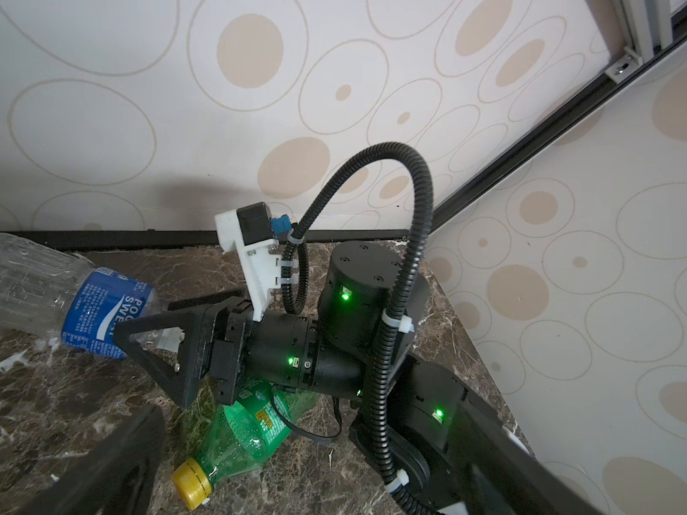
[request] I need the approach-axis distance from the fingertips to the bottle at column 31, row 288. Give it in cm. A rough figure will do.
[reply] 13
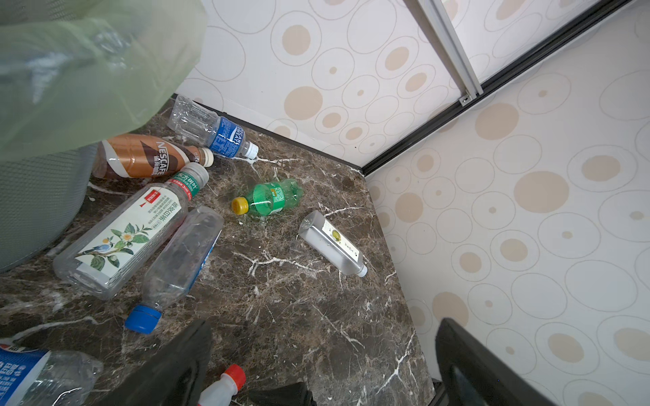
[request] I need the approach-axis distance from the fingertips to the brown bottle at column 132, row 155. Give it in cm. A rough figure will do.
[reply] 24
